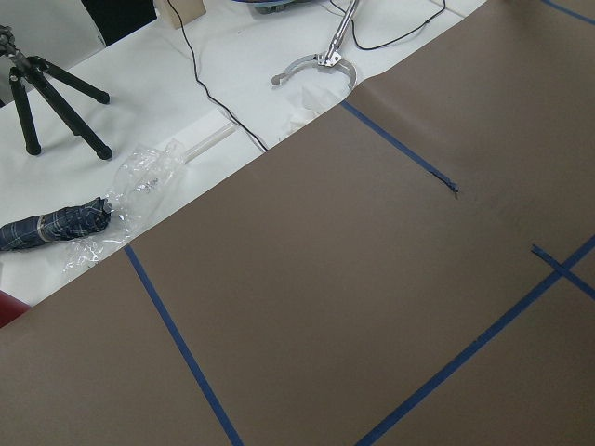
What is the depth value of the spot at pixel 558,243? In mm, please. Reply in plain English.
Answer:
The distance from the camera to the spot at pixel 558,243 is 509 mm.
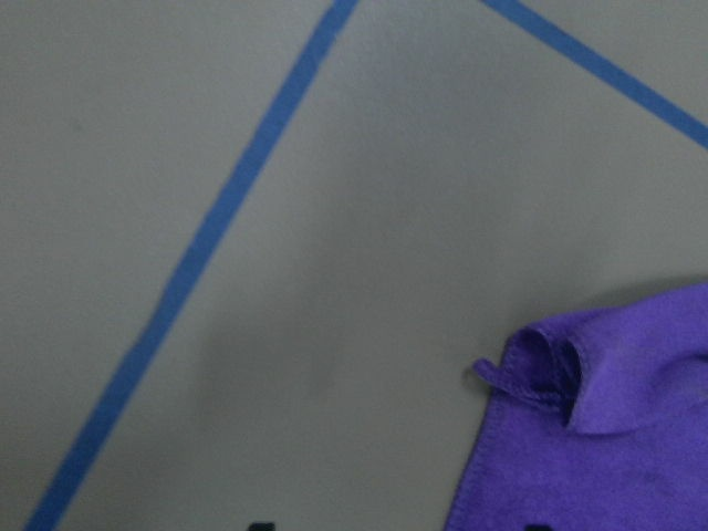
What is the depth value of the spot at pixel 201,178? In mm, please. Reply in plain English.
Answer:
The distance from the camera to the spot at pixel 201,178 is 201 mm.
